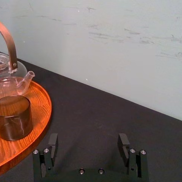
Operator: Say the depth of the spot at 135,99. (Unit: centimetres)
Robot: Somewhere near 44.9 centimetres.
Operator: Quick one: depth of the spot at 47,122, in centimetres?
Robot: 30.6 centimetres, roughly.
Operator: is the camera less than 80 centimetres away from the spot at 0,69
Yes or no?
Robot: Yes.
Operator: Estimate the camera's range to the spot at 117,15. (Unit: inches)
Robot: Somewhere near 15.0 inches.
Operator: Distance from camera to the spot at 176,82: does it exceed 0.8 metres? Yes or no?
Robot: No.
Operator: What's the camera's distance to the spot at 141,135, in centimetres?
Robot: Looks like 33.1 centimetres.
